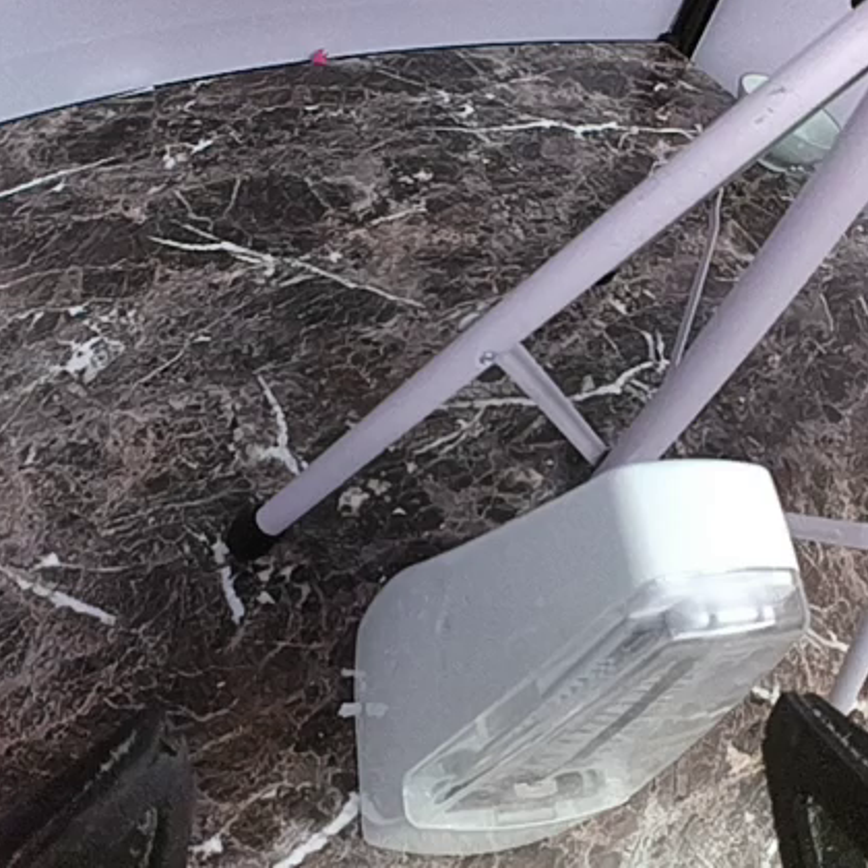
remaining stroke from the gripper tips to the metronome at [567, 641] - 3.6 centimeters
required lateral move for the metronome at [567, 641] - right
